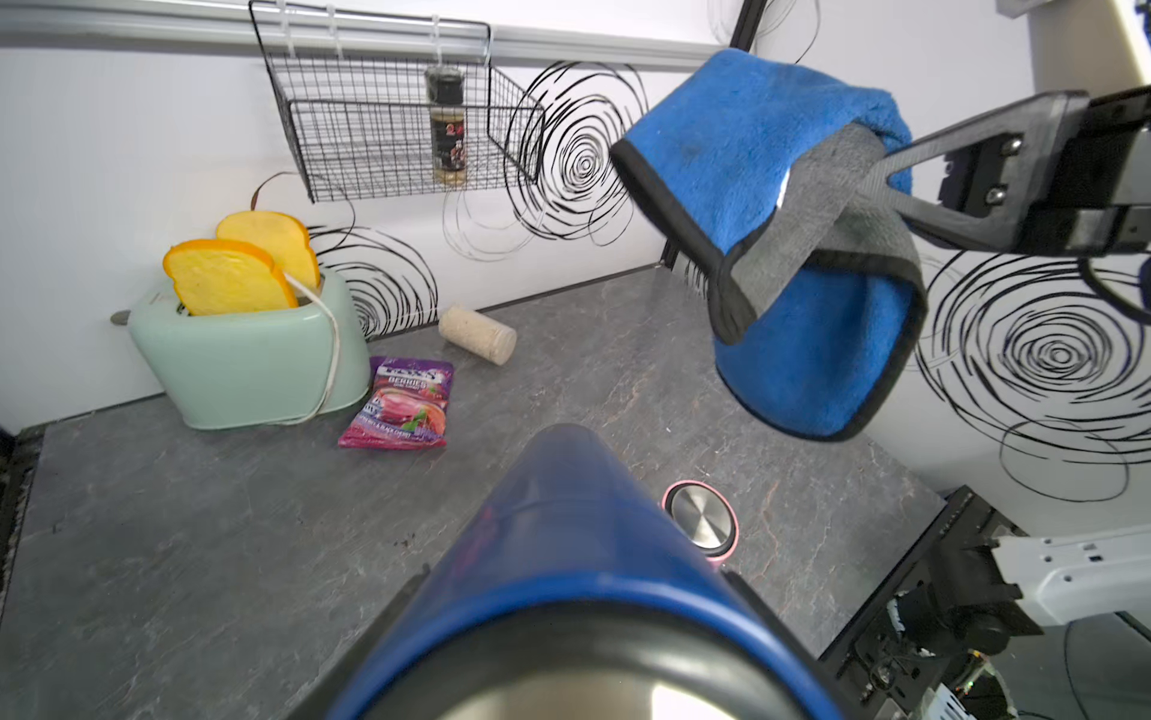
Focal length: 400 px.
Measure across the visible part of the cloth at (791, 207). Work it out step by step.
True size ≈ 20.4 cm
Edges: (714, 55), (886, 394)
Size in pixels = √((886 − 714)² + (394 − 55)²) = 380 px
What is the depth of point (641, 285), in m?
0.958
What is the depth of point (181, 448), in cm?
52.6
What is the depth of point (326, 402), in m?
0.551
